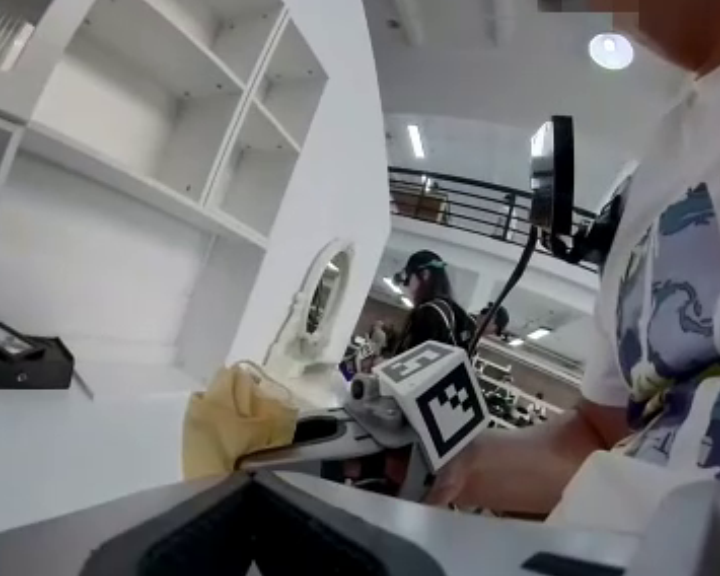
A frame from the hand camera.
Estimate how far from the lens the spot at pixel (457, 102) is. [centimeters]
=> Roughly 458.4 cm.
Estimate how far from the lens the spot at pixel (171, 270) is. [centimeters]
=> That's 84.8 cm.
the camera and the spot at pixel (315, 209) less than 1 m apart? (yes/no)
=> No
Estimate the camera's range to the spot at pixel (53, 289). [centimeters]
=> I'd say 50.1 cm.
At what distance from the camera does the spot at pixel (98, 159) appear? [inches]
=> Roughly 15.1 in.
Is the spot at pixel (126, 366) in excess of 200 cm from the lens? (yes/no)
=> No
